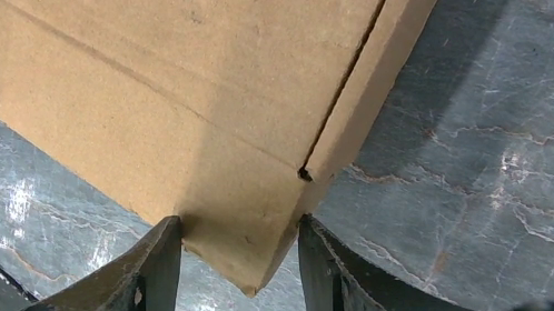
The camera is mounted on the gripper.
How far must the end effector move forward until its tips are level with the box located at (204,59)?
Still 2.7 cm.
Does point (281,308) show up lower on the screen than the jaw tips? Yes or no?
Yes.
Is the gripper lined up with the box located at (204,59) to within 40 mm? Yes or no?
No
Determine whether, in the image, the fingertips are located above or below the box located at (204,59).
The fingertips appear below the box located at (204,59) in the image.
